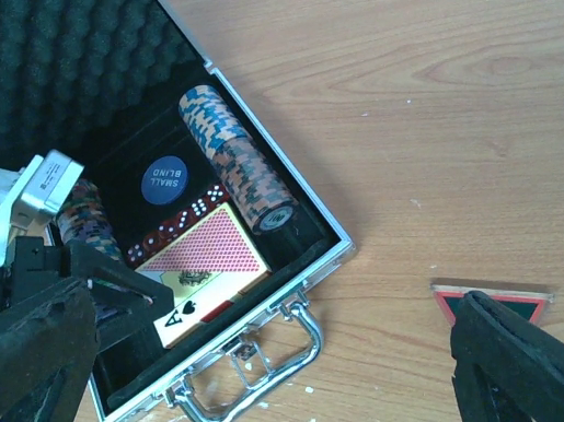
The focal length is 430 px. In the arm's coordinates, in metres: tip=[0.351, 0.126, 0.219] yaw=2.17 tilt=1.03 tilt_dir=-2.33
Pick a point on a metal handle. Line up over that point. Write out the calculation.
Metal handle: pixel (185, 397)
Where the gripper would land: (390, 362)
Gap right in the image ≈ -0.129 m
Gap up in the image ≈ -0.020 m
Image right, in the arm's axes = (cos(yaw), sin(yaw)) = (cos(2.17), sin(2.17)) = (-0.564, 0.826)
Image up, in the arm's axes = (-sin(yaw), cos(yaw)) = (-0.826, -0.564)
Move = gap right × image right + gap up × image up = -0.129 × (-0.564, 0.826) + (-0.020) × (-0.826, -0.564) = (0.089, -0.095) m
New position = tip + move = (0.351, 0.126) + (0.089, -0.095) = (0.440, 0.031) m
Distance to move = √(0.089² + (-0.095)²) = 0.130 m
Lined up to begin with (within 0.02 m)? 0.130 ≥ 0.02, so no
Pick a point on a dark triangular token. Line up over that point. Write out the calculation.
Dark triangular token: pixel (528, 304)
Where the gripper would land: (390, 362)
Gap right in the image ≈ 0.084 m
Gap up in the image ≈ 0.030 m
Image right, in the arm's axes = (cos(yaw), sin(yaw)) = (cos(2.17), sin(2.17)) = (-0.564, 0.826)
Image up, in the arm's axes = (-sin(yaw), cos(yaw)) = (-0.826, -0.564)
Move = gap right × image right + gap up × image up = 0.084 × (-0.564, 0.826) + 0.030 × (-0.826, -0.564) = (-0.072, 0.052) m
New position = tip + move = (0.351, 0.126) + (-0.072, 0.052) = (0.279, 0.178) m
Distance to move = √((-0.072)² + 0.052²) = 0.089 m
Lined up to begin with (within 0.02 m)? 0.089 ≥ 0.02, so no
